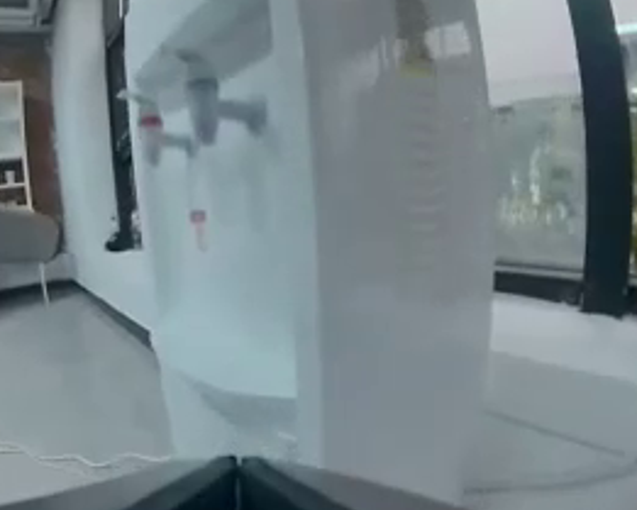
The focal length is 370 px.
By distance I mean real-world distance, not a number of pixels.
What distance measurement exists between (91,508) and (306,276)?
160mm

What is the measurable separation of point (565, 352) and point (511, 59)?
598 millimetres

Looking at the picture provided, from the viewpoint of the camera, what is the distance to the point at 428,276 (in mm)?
292

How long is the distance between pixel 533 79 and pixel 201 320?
0.785 meters

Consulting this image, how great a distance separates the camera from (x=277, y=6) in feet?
0.634

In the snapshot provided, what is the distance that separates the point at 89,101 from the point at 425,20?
268.0 centimetres

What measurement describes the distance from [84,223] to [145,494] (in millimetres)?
2794

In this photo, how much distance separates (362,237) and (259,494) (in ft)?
0.537

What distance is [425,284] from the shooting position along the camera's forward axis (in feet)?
0.950

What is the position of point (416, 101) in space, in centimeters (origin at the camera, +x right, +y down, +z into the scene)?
(7.4, -11.3, 26.7)

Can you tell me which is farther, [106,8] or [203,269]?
[106,8]

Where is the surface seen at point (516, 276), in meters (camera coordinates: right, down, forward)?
(0.401, 0.041, 0.725)

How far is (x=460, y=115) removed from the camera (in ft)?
1.063

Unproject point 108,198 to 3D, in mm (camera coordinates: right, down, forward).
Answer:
(-1469, -419, 2319)

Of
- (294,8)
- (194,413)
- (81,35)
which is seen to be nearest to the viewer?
(294,8)

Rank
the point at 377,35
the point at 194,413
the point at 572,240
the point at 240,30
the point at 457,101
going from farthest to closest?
the point at 572,240, the point at 194,413, the point at 457,101, the point at 240,30, the point at 377,35

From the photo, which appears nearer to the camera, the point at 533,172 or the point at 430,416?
the point at 430,416

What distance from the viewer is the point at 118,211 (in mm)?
2361

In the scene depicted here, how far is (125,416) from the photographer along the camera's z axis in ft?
3.093

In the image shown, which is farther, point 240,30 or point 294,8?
point 240,30

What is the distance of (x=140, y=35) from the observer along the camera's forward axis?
329 millimetres

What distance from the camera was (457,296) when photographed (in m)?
0.338

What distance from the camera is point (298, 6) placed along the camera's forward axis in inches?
7.23
